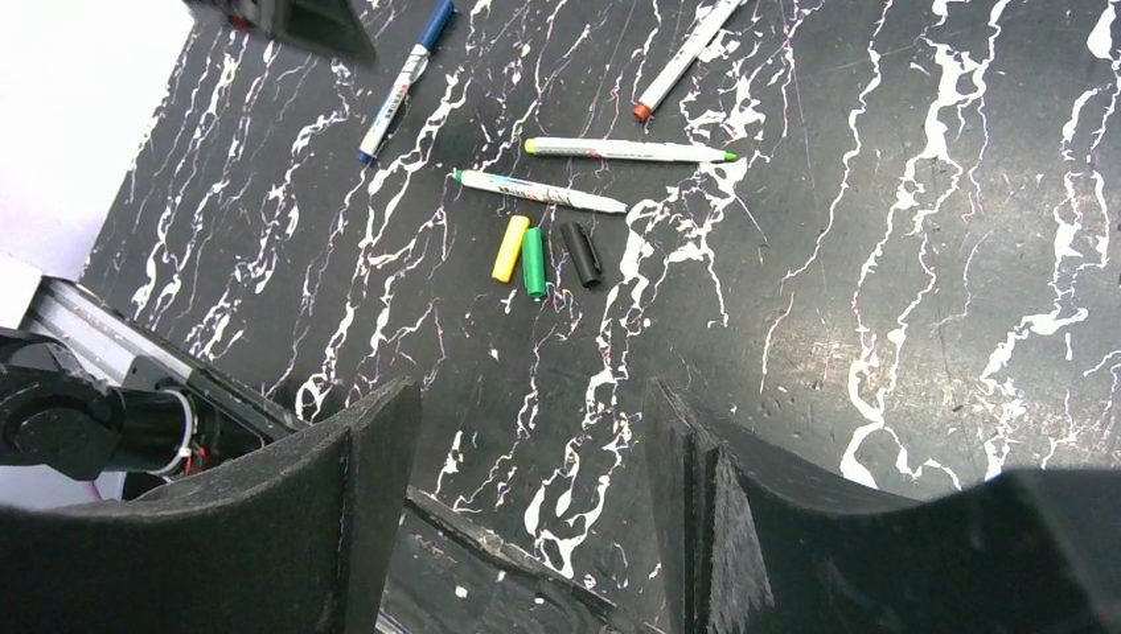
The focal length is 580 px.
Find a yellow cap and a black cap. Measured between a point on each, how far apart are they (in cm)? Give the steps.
Yellow cap: at (520, 223), depth ≈ 36.0 cm
Black cap: at (578, 241), depth ≈ 33.9 cm
Offset in the image plane ≈ 3.8 cm
Depth offset = 36.0 - 33.9 = 2.1 cm
Straight-line distance = √(offset in the image plane² + depth offset²) = √(3.8² + 2.1²) = 4.3 cm
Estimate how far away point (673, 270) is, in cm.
32.2
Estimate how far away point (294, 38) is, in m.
0.34
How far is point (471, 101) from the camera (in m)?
0.41
